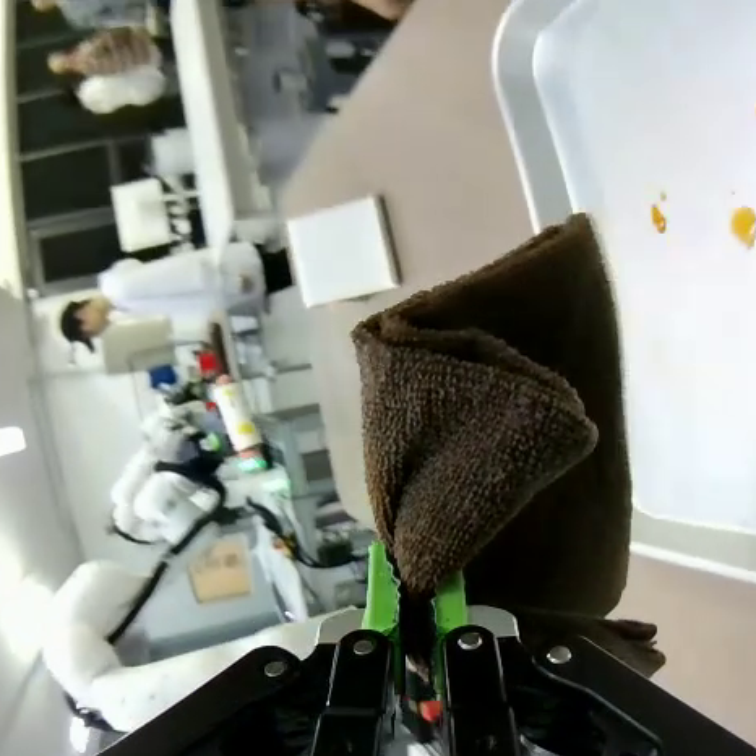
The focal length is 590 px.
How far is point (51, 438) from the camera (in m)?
5.550
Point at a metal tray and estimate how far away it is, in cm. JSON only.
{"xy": [696, 375], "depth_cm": 27.4}
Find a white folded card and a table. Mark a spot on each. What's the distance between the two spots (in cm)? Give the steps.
White folded card: pixel (344, 252), depth ~ 63.5 cm
Table: pixel (419, 145), depth ~ 52.1 cm
Offset across the image ~ 10.3 cm
Depth offset = 63.5 - 52.1 = 11.4 cm
Distance = sqrt(offset across the image**2 + depth offset**2) = sqrt(10.3**2 + 11.4**2) = 15.4 cm
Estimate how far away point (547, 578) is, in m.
0.135
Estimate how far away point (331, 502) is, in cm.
243.5
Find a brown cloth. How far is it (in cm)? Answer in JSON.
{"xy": [484, 424], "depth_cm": 11.4}
